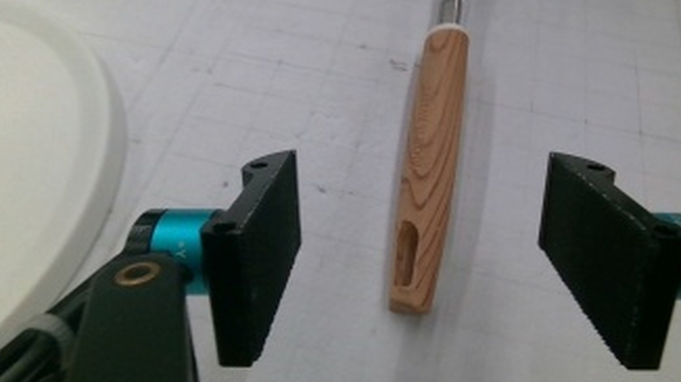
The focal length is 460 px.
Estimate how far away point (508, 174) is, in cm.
18.8
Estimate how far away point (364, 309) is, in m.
0.16
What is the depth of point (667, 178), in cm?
18.8
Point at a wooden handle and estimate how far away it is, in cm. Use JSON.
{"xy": [437, 107], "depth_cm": 17.9}
